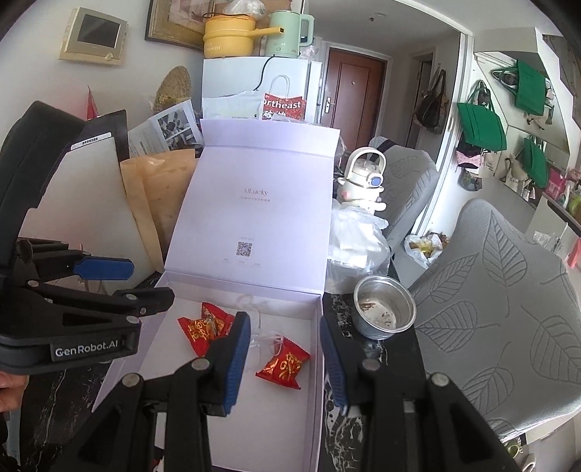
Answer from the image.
Comparing how far the lone red sweet at (284, 364) and the round steel bowl at (384, 312) are from the camera, the nearer is the lone red sweet.
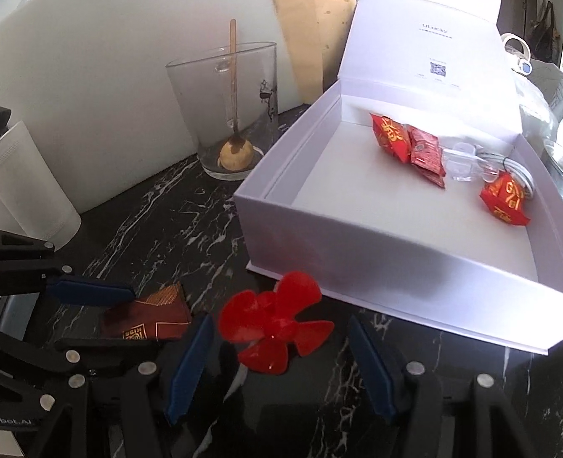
Comparing how far the dark red packet at (151, 319) and pixel (384, 79) are from the camera, the nearer is the dark red packet at (151, 319).
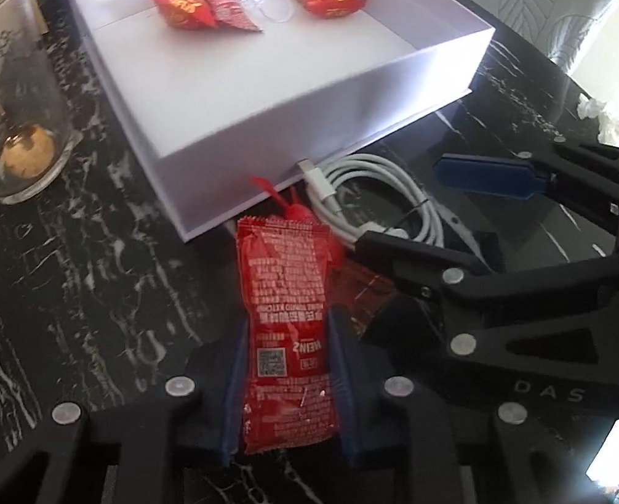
Comparing how far the flat red ketchup sachet at (285, 328) and pixel (455, 452) are from the camera, the nearer is pixel (455, 452).
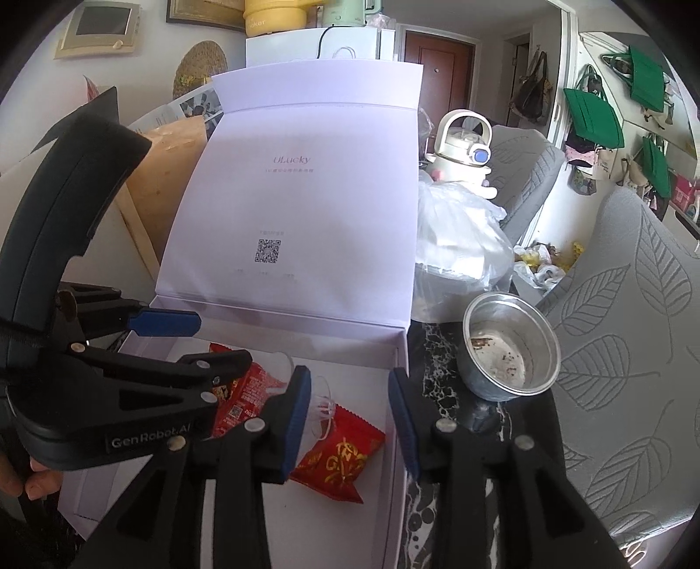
Comparing how far the white bottle at (462, 149) and the metal bowl at (510, 346) are from the camera, the nearer is the metal bowl.
